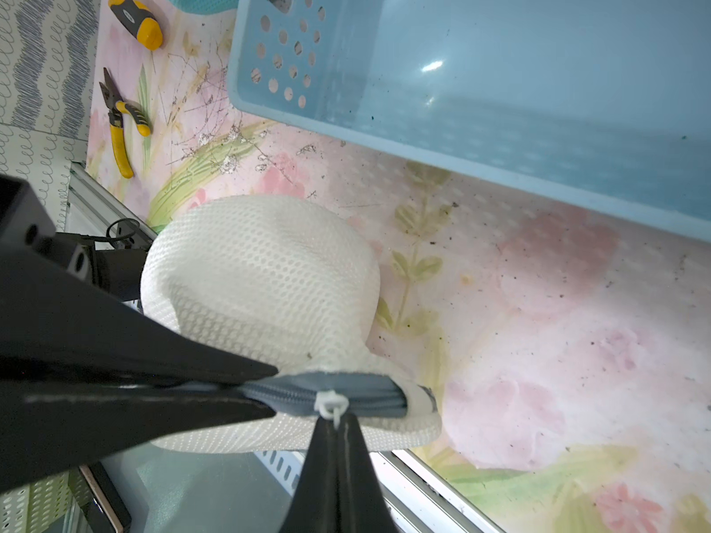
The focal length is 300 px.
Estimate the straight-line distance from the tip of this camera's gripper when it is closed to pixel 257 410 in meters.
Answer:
0.03

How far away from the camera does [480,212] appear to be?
8.14 inches

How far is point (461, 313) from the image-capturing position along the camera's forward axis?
0.22m

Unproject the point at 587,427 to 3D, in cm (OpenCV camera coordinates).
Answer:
(13.7, 9.0, 19.1)

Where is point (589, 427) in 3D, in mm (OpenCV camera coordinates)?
(138, 90, 191)

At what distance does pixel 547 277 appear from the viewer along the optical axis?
193 mm

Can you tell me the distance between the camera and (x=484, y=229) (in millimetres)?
207

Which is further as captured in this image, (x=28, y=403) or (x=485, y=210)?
(x=485, y=210)

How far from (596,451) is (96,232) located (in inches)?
26.06

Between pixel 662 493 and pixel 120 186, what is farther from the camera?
pixel 120 186

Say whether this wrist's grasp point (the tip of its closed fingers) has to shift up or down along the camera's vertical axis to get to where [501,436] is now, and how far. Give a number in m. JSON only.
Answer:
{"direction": "down", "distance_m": 0.059}

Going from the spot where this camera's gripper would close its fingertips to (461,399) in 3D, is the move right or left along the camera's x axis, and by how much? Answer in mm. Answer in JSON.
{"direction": "right", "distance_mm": 82}

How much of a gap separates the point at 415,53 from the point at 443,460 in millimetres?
280

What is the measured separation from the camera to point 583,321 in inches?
7.37

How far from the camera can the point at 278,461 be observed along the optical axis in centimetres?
31.1

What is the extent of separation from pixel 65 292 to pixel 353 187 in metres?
0.21

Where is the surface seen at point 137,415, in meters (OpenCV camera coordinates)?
(-0.053, 0.034, 0.069)

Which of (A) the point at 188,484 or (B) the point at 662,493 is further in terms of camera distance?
(A) the point at 188,484

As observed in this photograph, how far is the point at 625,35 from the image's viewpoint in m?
0.17

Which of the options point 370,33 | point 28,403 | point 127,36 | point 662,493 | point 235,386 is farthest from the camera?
point 127,36

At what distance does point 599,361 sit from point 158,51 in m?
0.53

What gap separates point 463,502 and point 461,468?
0.02 meters

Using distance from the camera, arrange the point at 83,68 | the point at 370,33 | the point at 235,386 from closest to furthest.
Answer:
the point at 235,386, the point at 370,33, the point at 83,68

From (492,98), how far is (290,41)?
14.3 centimetres

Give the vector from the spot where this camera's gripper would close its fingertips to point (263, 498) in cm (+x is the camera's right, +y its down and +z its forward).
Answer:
(-9.6, 18.9, 23.1)

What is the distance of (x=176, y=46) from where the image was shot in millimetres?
338

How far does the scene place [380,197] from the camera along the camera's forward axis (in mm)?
238
